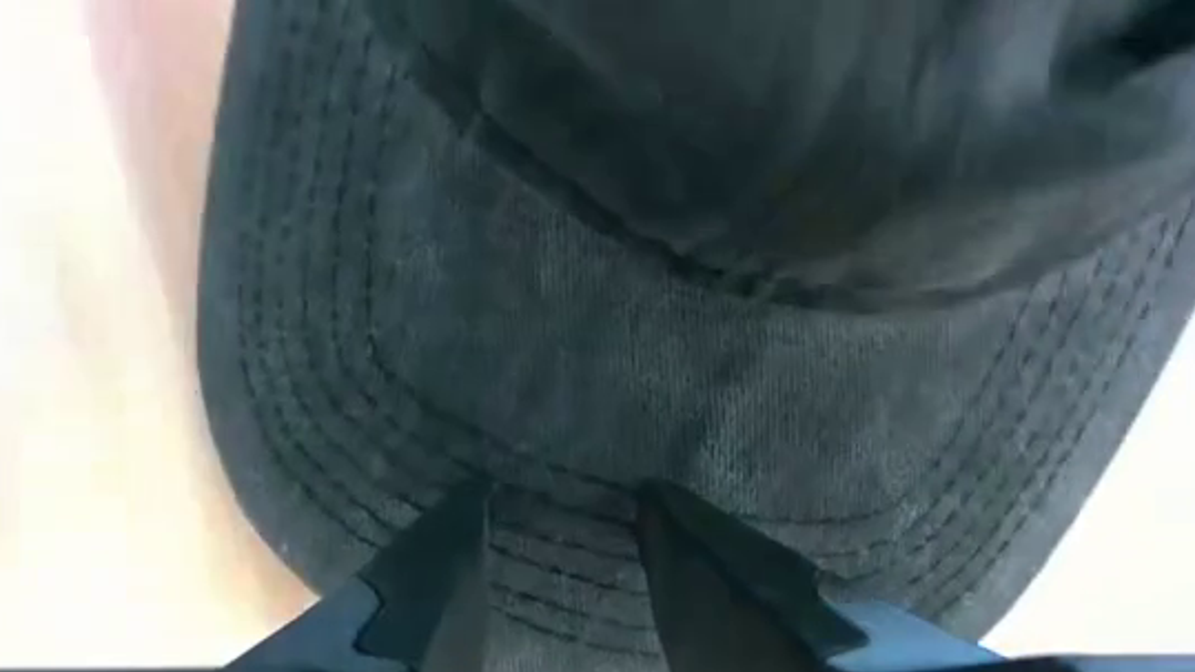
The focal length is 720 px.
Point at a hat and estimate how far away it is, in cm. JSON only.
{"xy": [774, 251], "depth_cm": 10.3}
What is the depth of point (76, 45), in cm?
11.9
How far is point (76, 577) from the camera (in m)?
0.12
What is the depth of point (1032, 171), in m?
0.10
